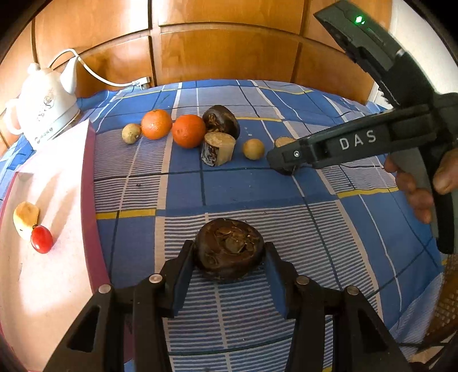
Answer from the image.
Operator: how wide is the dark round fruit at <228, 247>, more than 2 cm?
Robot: Yes.
